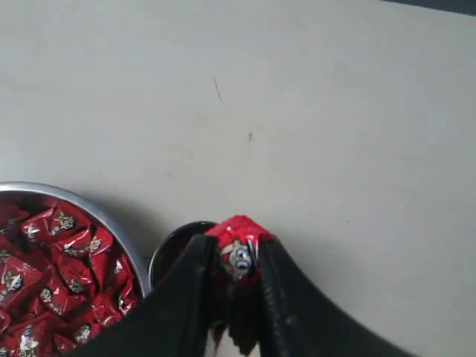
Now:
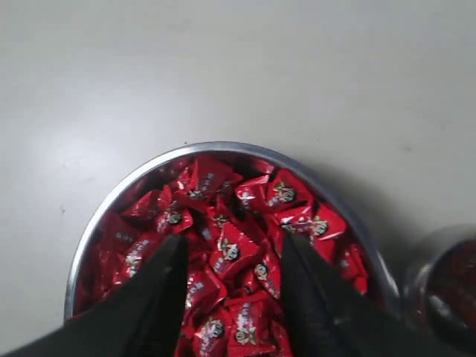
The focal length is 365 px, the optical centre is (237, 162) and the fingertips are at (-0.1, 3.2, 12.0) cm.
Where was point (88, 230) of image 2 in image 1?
out of view
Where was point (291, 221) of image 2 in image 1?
[72, 245]
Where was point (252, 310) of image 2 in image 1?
[35, 329]
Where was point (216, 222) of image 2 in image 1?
[1, 258]
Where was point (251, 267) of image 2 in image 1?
[36, 293]
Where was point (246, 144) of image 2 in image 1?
[28, 183]
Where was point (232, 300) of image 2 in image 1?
[16, 325]
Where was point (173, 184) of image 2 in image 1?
out of view
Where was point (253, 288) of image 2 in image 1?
[38, 311]
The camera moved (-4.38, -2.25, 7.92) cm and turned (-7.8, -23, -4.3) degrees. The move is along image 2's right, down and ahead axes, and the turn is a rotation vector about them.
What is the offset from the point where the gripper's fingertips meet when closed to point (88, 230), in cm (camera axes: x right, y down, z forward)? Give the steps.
In image 1: out of view, so can't triangulate
Depth ≈ 28.5 cm
Right of the camera = (x - centre x) × depth / focal length = (88 - 237) × 28.5 / 365 = -11.6 cm
Down from the camera = (y - centre y) × depth / focal length = (230 - 162) × 28.5 / 365 = 5.3 cm
From the fingertips = (right, down, depth) - fingertips = (-11.6, 5.3, 28.5) - (-0.1, 3.2, 12.0) = (-11.5, 2.1, 16.5) cm
Between the fingers? no
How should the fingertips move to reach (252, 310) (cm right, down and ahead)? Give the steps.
In image 1: (35, 329)
Lens distortion: small
With the camera's turn undone = (35, 329) rotated by (7.8, 23, 4.3) degrees = (196, 248)
Disparity in y = 248 - 310 = -62 px
Pixels from centre = 248 - 162 = 86 px
Depth = (focal length × move down - pixels from centre × move ahead) / disparity = (365 × (-2.25) - 86 × 7.92) / (-62) = (-821.25 - 681.12) / (-62) = -1502.37 / (-62) = 24.2 cm
Right of the camera = (x - centre x) × depth / focal length = (252 - 237) × 24.2 / 365 = 1.0 cm
Down from the camera = (y - centre y) × depth / focal length = (310 - 162) × 24.2 / 365 = 9.8 cm
From the fingertips = (right, down, depth) - fingertips = (1.0, 9.8, 24.2) - (-0.1, 3.2, 12.0) = (1.1, 6.6, 12.2) cm
Between the fingers? no
